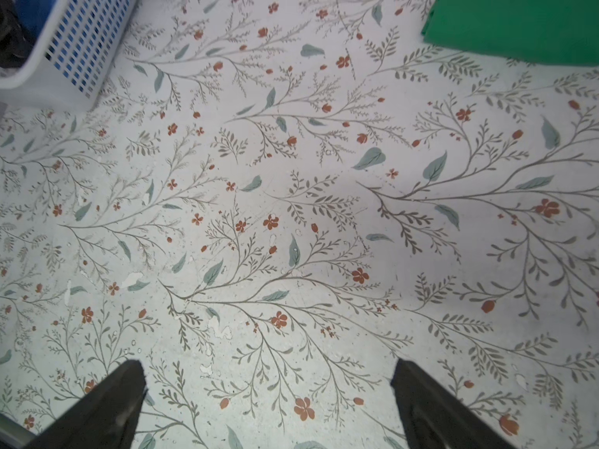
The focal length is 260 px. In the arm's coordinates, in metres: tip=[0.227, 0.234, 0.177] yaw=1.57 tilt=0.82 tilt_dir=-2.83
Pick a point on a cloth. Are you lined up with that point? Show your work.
Cloth: pixel (323, 197)
Going straight down, the gripper lands at: (323, 337)
Gap right in the picture ≈ 0.009 m
Gap up in the picture ≈ 0.131 m
Picture right, in the arm's axes = (cos(yaw), sin(yaw)) = (cos(1.57), sin(1.57)) = (0.001, 1.000)
Picture up, in the arm's axes = (-sin(yaw), cos(yaw)) = (-1.000, 0.001)
Move = gap right * picture right + gap up * picture up = 0.009 * (0.001, 1.000) + 0.131 * (-1.000, 0.001) = (-0.131, 0.009) m
Goal = tip + move = (0.227, 0.234) + (-0.131, 0.009) = (0.096, 0.243) m
Distance to move = sqrt((-0.131)^2 + 0.009^2) = 0.131 m
Lined up (within 0.02 m)? 0.131 >= 0.02, so no
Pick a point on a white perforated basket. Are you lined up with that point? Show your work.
White perforated basket: pixel (58, 80)
Going straight down, the gripper lands at: (323, 337)
Gap right in the picture ≈ -0.322 m
Gap up in the picture ≈ 0.302 m
Picture right, in the arm's axes = (cos(yaw), sin(yaw)) = (cos(1.57), sin(1.57)) = (0.001, 1.000)
Picture up, in the arm's axes = (-sin(yaw), cos(yaw)) = (-1.000, 0.001)
Move = gap right * picture right + gap up * picture up = -0.322 * (0.001, 1.000) + 0.302 * (-1.000, 0.001) = (-0.302, -0.322) m
Goal = tip + move = (0.227, 0.234) + (-0.302, -0.322) = (-0.075, -0.088) m
Distance to move = sqrt((-0.302)^2 + (-0.322)^2) = 0.441 m
Lined up (within 0.02 m)? 0.441 >= 0.02, so no
